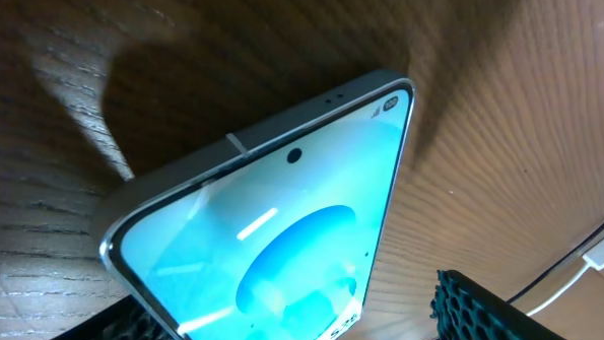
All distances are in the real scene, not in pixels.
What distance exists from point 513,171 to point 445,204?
0.136 ft

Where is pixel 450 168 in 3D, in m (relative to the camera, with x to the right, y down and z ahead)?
(0.057, 0.000, 0.124)

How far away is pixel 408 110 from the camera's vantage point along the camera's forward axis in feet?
0.260

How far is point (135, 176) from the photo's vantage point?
0.219 feet

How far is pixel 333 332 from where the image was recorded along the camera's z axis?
0.155m

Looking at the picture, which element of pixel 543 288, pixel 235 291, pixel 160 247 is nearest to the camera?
pixel 160 247

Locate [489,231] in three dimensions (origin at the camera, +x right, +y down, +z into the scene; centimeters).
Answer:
(11.6, 3.8, 20.0)

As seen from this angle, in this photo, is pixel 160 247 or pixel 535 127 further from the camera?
pixel 535 127

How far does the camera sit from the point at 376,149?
82 millimetres

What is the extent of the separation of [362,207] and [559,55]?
85 mm

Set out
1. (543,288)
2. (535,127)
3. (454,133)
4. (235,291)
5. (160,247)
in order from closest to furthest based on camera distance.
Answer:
(160,247), (235,291), (454,133), (535,127), (543,288)

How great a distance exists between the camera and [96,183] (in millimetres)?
64

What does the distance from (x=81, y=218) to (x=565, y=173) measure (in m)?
0.239

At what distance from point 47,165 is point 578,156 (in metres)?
0.237

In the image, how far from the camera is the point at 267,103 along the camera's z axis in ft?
0.229

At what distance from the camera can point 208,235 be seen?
0.067 meters

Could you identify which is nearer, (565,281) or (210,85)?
(210,85)

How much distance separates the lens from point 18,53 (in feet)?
0.153

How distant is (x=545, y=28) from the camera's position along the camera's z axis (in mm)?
95

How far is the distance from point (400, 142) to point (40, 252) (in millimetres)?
86

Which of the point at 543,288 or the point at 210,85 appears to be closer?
the point at 210,85

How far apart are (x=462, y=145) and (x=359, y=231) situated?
5.0 centimetres

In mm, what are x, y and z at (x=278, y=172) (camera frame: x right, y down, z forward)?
(-5, 0, 67)
